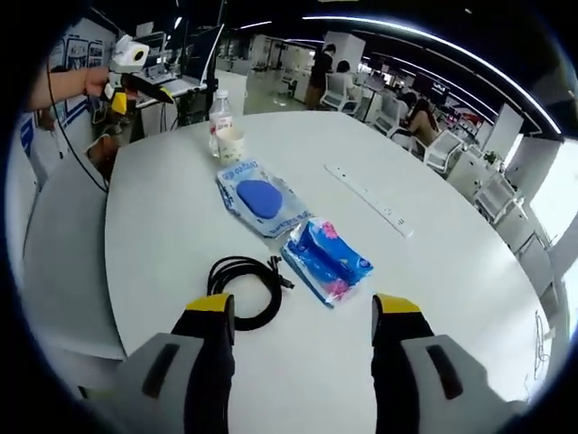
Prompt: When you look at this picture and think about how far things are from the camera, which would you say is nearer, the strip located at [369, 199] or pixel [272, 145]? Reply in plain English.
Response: Weighing the strip located at [369, 199] against pixel [272, 145] for camera distance, the nearer is the strip located at [369, 199].

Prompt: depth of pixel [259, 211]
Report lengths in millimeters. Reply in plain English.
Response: Along the camera's viewing axis, pixel [259, 211] is 346 mm out.

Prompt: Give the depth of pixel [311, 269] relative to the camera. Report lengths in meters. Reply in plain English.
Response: Pixel [311, 269] lies at roughly 0.281 m from the camera.

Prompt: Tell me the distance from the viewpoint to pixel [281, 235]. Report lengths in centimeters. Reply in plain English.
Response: Looking through the camera, pixel [281, 235] is about 33.0 cm away.

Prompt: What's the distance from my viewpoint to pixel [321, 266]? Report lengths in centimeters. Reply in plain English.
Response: Measured from the camera, pixel [321, 266] is 28.7 cm away.

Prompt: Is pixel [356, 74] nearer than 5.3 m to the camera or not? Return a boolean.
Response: True

